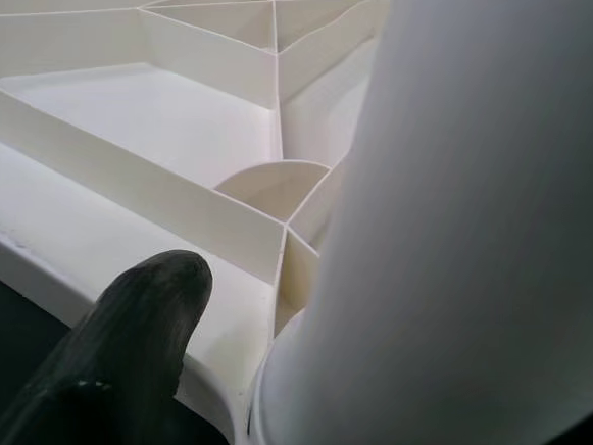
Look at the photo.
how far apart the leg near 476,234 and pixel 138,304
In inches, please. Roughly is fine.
2 inches
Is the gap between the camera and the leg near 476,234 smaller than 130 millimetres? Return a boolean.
True
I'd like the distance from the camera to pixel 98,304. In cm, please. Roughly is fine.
7 centimetres
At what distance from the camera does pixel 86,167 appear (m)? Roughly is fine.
0.15 metres
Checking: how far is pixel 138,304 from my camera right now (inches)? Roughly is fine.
3 inches
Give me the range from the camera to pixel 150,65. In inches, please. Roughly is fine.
9 inches
